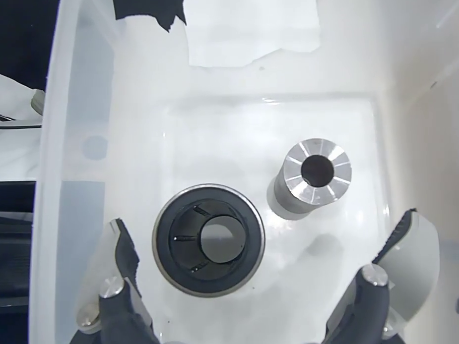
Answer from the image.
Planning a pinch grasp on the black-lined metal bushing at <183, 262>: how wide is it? 2.0 inches
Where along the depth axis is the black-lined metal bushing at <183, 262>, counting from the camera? 4.3 inches
